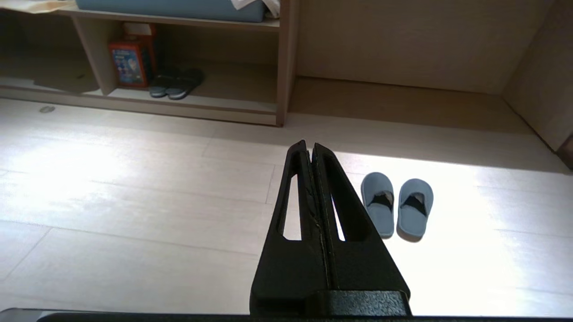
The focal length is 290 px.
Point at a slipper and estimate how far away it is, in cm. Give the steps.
Location: (416, 193)
Edges: (399, 204), (430, 210)
Size in pixels = √((430 - 399)² + (210 - 204)²) = 32 px
Physical size ≈ 9.8 cm
Distance = focal length · physical size / size in pixels = 290 · 9.8 / 32 = 88.8 cm
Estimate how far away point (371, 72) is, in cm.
162.4
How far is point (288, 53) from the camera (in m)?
1.127
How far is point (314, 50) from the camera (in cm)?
158.9
